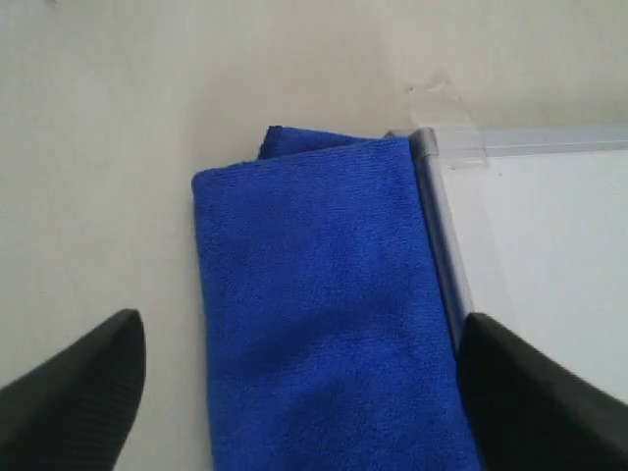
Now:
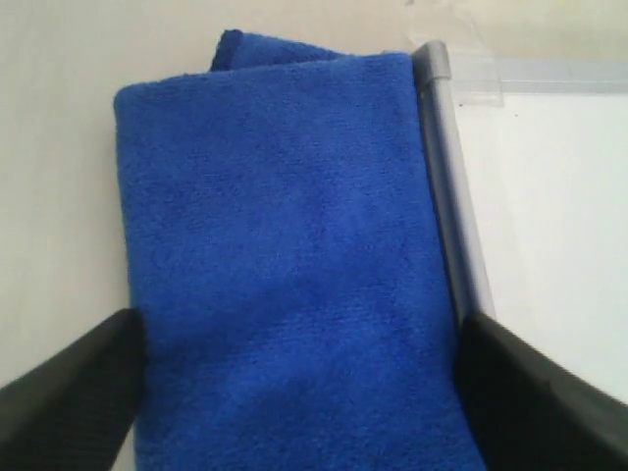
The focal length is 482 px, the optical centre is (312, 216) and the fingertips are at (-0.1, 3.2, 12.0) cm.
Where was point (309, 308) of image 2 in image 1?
[338, 331]
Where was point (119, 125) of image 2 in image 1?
[196, 199]
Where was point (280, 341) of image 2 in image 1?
[317, 356]
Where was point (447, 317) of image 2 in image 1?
[445, 337]
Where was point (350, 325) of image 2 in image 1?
[369, 343]
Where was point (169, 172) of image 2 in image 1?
[234, 232]
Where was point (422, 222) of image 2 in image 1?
[422, 264]
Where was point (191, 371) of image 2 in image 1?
[253, 379]
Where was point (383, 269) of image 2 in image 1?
[393, 301]
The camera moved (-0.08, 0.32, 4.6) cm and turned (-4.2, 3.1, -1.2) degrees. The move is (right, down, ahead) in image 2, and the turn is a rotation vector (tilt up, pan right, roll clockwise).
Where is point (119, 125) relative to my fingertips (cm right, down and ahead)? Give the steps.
Match in image 1: (196, 199)
Lens distortion: small
With the camera's turn undone = (196, 199) rotated by (4.2, -3.1, 1.2) degrees = (168, 160)
Disparity in x = 168 - 119 = 49 px
Pixels from centre = 168 - 312 = -144 px
Depth = (focal length · move right - pixels from centre · move ahead) / disparity = (482 · (-0.08) - (-144) · 4.6) / 49 = (-38.56 - (-662.4)) / 49 = 623.84 / 49 = 12.7 cm
Right of the camera = (x - centre x) · depth / focal length = (119 - 312) · 12.7 / 482 = -5.1 cm
Down from the camera = (y - centre y) · depth / focal length = (125 - 216) · 12.7 / 482 = -2.4 cm
Offset = (right, down, depth) - fingertips = (-5.1, -2.4, 12.7) - (-0.1, 3.2, 12.0) = (-5.0, -5.6, 0.7) cm
Between the fingers? no
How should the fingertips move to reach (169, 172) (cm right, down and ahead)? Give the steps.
Match in image 1: (234, 232)
Lens distortion: small
With the camera's turn undone = (234, 232) rotated by (4.2, -3.1, 1.2) degrees = (207, 195)
Disparity in x = 207 - 169 = 38 px
Pixels from centre = 207 - 312 = -105 px
Depth = (focal length · move right - pixels from centre · move ahead) / disparity = (482 · (-0.08) - (-105) · 4.6) / 38 = (-38.56 - (-483)) / 38 = 444.44 / 38 = 11.7 cm
Right of the camera = (x - centre x) · depth / focal length = (169 - 312) · 11.7 / 482 = -3.5 cm
Down from the camera = (y - centre y) · depth / focal length = (172 - 216) · 11.7 / 482 = -1.1 cm
Offset = (right, down, depth) - fingertips = (-3.5, -1.1, 11.7) - (-0.1, 3.2, 12.0) = (-3.4, -4.3, -0.3) cm
Between the fingers? no
